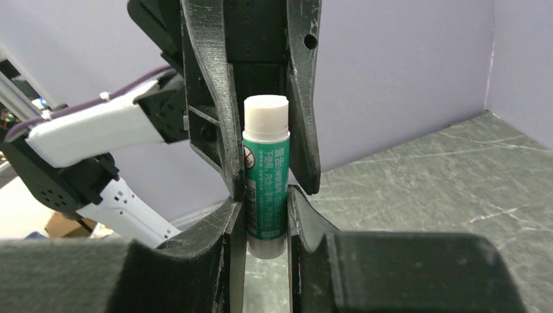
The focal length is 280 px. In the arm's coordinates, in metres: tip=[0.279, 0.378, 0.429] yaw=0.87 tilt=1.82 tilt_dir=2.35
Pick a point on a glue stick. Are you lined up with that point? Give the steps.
Glue stick: at (265, 134)
Where the gripper would land if lowered vertically: (270, 190)
Error right in the picture ≈ 0.016 m
Error up in the picture ≈ -0.017 m, ignoring height (the point only appears above the landing spot because of the viewpoint)
Picture right, in the arm's axes = (cos(yaw), sin(yaw)) = (cos(0.87), sin(0.87)) = (0.645, 0.764)
Picture up, in the arm's axes = (-sin(yaw), cos(yaw)) = (-0.764, 0.645)
Move = error right × picture right + error up × picture up = 0.016 × (0.645, 0.764) + (-0.017) × (-0.764, 0.645) = (0.023, 0.001) m
Target = tip + move = (0.279, 0.378) + (0.023, 0.001) = (0.302, 0.379) m
Length of the move = √(0.023² + 0.001²) = 0.023 m
Lined up (within 0.02 m)? 0.023 ≥ 0.02, so no
